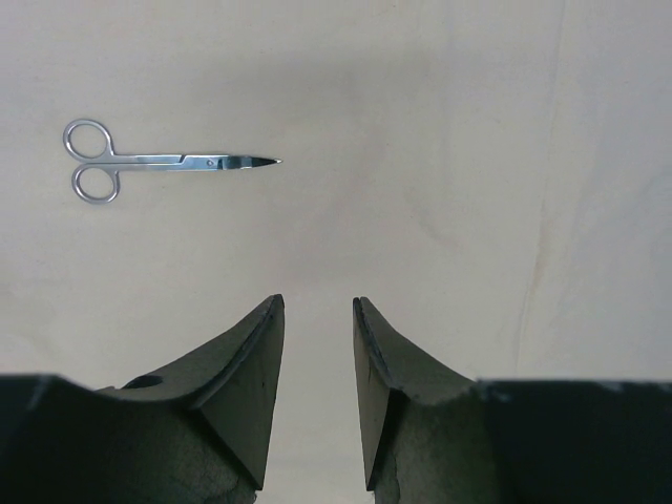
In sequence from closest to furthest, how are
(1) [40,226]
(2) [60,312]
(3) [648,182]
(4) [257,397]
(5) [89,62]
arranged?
(4) [257,397]
(5) [89,62]
(1) [40,226]
(2) [60,312]
(3) [648,182]

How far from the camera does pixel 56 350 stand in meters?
0.306

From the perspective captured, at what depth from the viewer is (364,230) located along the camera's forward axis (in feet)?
1.014

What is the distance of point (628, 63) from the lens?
29.3 cm

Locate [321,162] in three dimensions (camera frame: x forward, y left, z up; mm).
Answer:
(286, 8, 65)

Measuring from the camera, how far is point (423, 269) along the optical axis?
1.078 ft

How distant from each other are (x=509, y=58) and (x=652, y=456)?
307mm

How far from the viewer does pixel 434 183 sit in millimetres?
304

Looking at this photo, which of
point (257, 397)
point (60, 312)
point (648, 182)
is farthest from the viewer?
point (648, 182)

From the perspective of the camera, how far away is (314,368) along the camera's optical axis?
0.347 m

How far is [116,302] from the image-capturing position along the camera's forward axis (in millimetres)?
300

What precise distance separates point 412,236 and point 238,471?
10.10 inches

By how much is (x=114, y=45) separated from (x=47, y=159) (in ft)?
0.273

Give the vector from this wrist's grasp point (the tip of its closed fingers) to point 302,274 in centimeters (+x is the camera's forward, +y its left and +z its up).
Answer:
(16.5, 1.8, 0.4)

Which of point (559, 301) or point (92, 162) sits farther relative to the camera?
point (559, 301)

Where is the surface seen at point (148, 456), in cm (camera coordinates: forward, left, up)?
(4.9, 2.2, -2.4)

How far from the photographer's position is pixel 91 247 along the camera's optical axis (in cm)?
28.3

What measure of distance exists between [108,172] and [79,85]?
5.3cm

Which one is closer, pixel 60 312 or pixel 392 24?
pixel 392 24

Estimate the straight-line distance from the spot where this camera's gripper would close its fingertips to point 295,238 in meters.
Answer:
0.159

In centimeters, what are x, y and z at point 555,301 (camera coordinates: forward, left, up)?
(36.0, -19.5, -4.0)

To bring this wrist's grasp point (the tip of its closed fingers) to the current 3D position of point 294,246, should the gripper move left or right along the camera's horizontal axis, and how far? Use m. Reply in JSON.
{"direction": "left", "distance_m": 0.024}

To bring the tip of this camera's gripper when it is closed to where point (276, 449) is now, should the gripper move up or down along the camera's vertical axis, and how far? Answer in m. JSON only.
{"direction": "down", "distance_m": 0.158}

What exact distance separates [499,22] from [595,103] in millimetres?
98

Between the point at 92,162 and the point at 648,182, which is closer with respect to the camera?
the point at 92,162

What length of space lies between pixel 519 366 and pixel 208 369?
367mm

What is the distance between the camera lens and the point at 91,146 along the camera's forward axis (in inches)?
10.25
